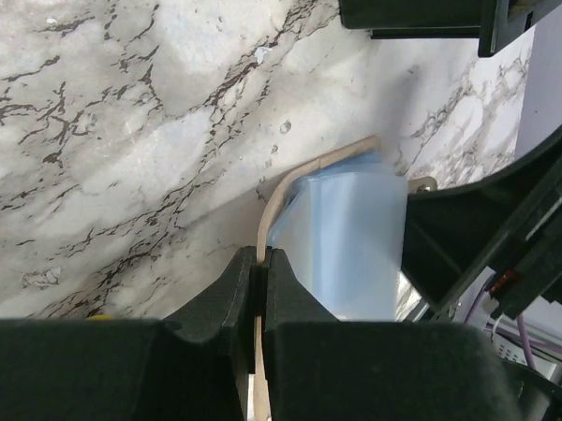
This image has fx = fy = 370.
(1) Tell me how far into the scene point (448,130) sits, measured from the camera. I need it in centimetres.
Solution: 32.0 cm.
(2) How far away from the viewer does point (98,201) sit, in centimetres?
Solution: 13.2 cm.
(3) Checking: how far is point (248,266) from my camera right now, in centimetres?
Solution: 11.8 cm.
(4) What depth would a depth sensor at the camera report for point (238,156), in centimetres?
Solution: 17.0 cm.
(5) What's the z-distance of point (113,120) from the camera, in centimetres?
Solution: 12.7 cm.
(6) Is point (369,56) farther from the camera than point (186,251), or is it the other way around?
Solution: Point (369,56).
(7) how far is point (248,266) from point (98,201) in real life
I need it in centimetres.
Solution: 6.1 cm.
